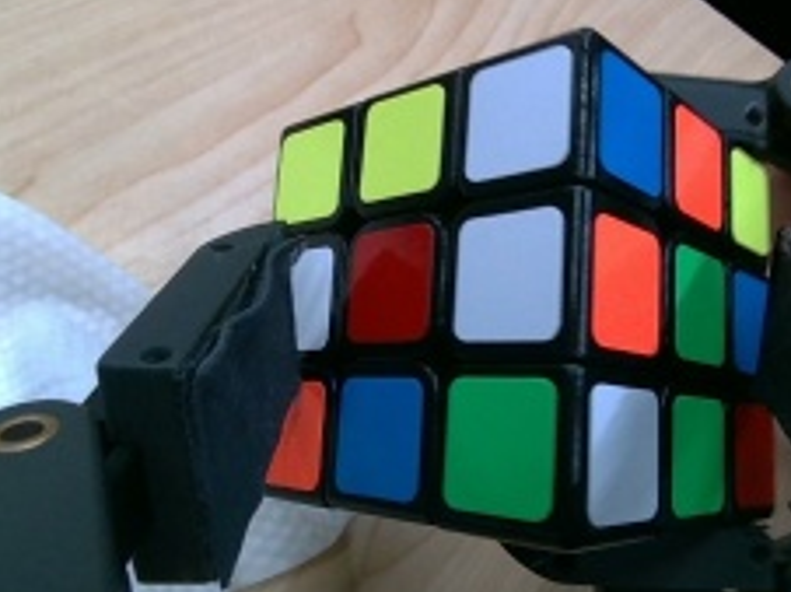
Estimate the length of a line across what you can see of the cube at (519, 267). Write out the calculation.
Physical size ≈ 6.0 cm
Edges: (519, 50), (519, 541)
Apparent size = 541 - 50 = 491 px
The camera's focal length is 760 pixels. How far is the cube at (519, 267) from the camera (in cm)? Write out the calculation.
Depth = focal length · physical size / apparent size = 760 · 6.0 / 491 = 9.3 cm
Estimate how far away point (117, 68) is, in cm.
22.8
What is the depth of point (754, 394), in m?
0.112
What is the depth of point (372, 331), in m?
0.098
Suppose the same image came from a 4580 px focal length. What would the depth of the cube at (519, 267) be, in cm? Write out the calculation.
Depth = focal length · physical size / apparent size = 4580 · 6.0 / 491 = 56.0 cm
